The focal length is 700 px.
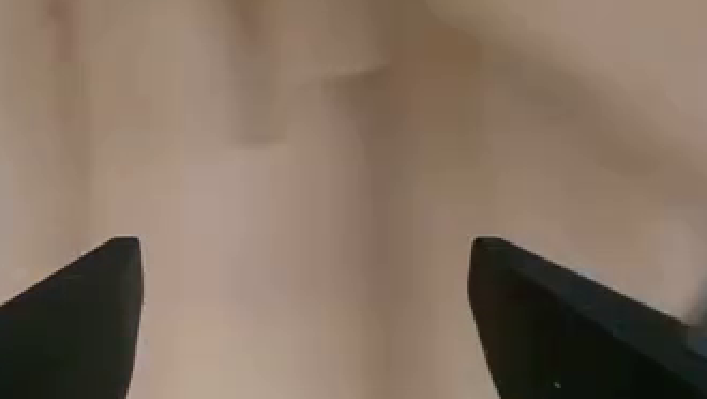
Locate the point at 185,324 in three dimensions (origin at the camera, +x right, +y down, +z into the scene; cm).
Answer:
(-7.2, 5.4, 29.7)

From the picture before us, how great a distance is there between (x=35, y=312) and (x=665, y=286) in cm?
27.7

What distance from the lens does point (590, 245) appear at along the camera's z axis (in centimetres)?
30.1

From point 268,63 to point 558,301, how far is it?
0.233 m

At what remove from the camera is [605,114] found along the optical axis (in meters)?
0.303

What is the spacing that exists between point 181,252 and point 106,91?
8.0 cm

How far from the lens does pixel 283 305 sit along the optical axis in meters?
0.298

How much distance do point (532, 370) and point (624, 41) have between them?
24.4 centimetres

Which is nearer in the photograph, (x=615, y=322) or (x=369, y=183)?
(x=615, y=322)

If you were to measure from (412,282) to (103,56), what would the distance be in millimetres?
167

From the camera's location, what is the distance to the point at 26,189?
297 millimetres

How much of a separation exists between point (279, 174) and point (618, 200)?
13.8 cm

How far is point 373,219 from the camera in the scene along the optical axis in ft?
0.983

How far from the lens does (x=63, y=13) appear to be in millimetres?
300

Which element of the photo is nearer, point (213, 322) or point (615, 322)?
point (615, 322)

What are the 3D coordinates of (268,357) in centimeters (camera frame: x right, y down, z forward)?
(-3.6, 6.6, 29.8)

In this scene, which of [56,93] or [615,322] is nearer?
[615,322]

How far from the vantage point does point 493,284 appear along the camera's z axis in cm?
10.4

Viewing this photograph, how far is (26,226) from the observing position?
0.297 metres

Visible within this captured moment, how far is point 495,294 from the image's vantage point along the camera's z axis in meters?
0.103

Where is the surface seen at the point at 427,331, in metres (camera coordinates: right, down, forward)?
(0.029, 0.053, 0.299)
